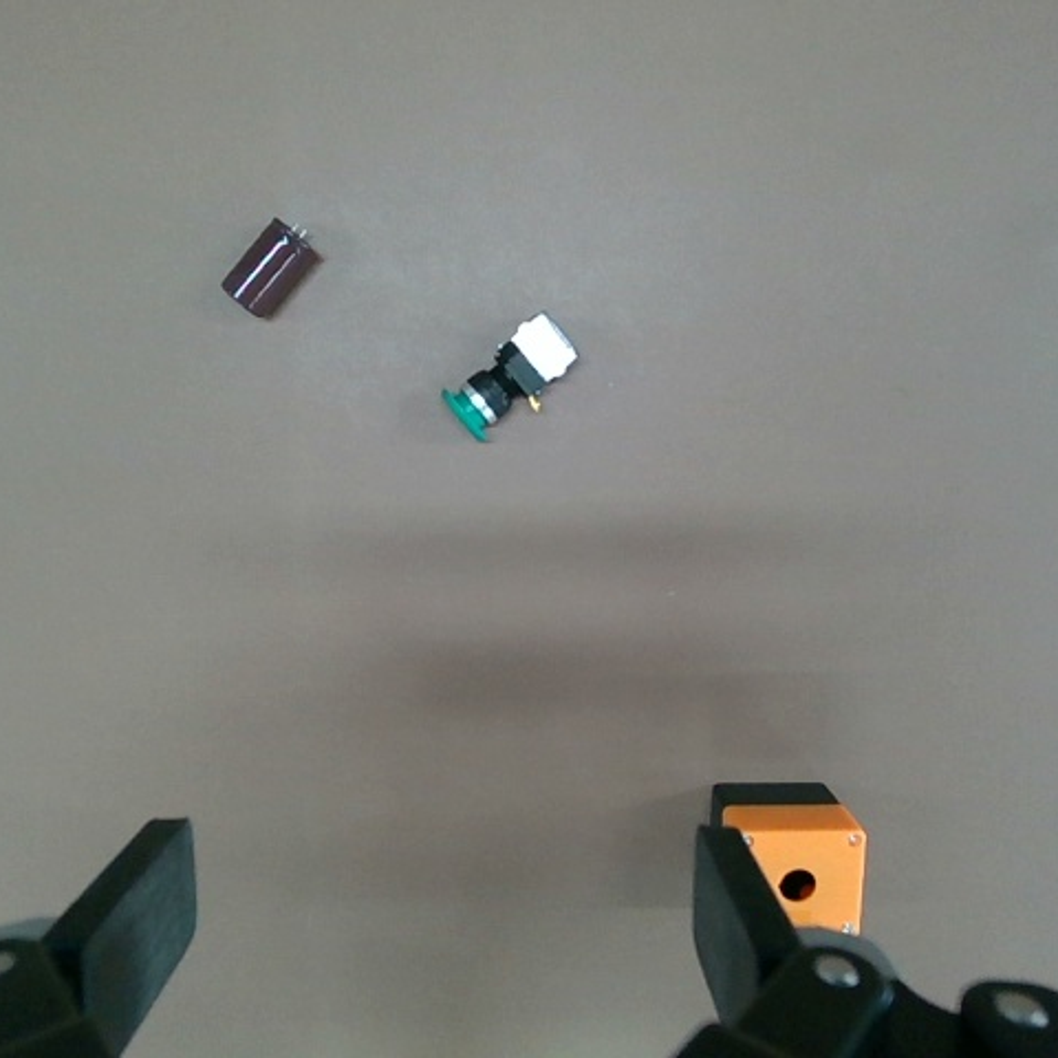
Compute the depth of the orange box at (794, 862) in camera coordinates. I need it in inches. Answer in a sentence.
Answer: Along the camera's viewing axis, the orange box at (794, 862) is 19.7 in out.
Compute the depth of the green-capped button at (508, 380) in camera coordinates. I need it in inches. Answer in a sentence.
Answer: Along the camera's viewing axis, the green-capped button at (508, 380) is 19.4 in out.
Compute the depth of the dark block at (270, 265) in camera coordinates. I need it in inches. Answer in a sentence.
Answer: Along the camera's viewing axis, the dark block at (270, 265) is 19.0 in out.
